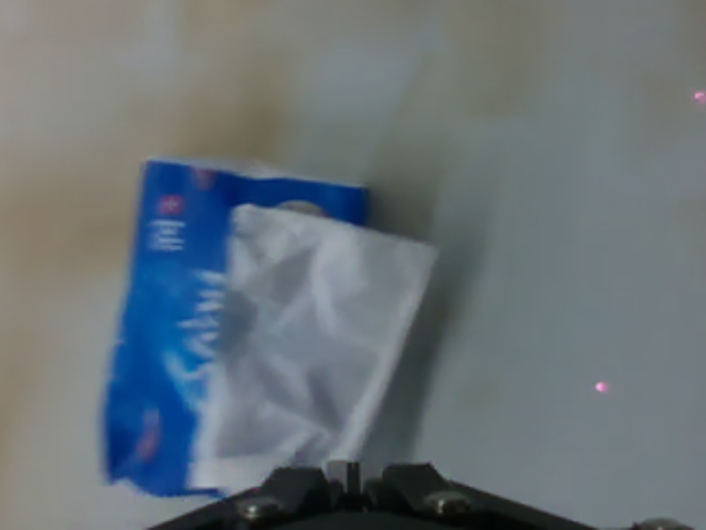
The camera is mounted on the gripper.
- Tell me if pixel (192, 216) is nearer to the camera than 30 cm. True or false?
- false
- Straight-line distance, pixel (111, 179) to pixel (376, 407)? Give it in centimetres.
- A straight line from pixel (111, 179) to pixel (376, 407) would be 16.0 cm long.
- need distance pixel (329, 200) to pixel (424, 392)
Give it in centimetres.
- The segment joining pixel (329, 200) and pixel (424, 392) has a length of 10.6 cm.
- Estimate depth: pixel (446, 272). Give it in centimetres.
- Pixel (446, 272) lies at roughly 45.1 cm from the camera.
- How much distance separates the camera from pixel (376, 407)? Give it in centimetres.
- The depth at pixel (376, 407) is 42.7 cm.
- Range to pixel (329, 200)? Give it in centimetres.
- Seen from the camera, pixel (329, 200) lies at a depth of 40.7 cm.
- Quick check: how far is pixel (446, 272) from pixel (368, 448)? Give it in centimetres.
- The segment joining pixel (446, 272) and pixel (368, 448) has a length of 8.8 cm.
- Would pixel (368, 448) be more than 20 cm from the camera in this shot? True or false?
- true
